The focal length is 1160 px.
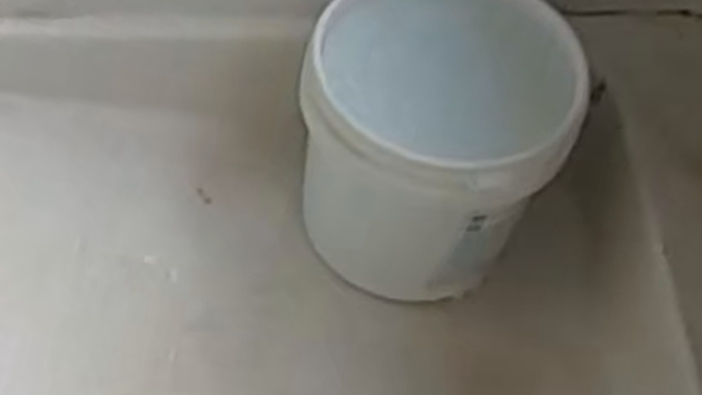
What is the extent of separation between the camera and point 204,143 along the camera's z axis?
2.074 feet

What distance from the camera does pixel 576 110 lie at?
529mm

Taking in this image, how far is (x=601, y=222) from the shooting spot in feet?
1.959

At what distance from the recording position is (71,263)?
574 millimetres

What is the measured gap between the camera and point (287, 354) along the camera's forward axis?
0.569 meters

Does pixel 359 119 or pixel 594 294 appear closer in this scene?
pixel 359 119

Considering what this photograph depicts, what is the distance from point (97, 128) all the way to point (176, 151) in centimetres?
4.5

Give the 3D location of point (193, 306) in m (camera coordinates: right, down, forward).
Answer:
(-0.079, 0.054, 0.574)

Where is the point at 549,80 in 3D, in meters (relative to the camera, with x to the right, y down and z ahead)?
(0.086, -0.051, 0.519)

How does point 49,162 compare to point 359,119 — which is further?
point 49,162

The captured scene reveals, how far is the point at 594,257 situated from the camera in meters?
0.592

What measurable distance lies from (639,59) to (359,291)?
0.191 meters

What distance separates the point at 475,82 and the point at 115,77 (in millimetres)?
207

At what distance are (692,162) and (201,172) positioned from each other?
0.823ft

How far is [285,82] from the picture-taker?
2.051 feet

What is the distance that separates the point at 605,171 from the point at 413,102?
0.422ft

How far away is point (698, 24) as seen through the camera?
2.076ft

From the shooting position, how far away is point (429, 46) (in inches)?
21.33

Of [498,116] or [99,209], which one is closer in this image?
[498,116]

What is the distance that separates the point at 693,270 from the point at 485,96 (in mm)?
137

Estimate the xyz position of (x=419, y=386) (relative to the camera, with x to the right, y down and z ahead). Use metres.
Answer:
(0.033, 0.093, 0.572)
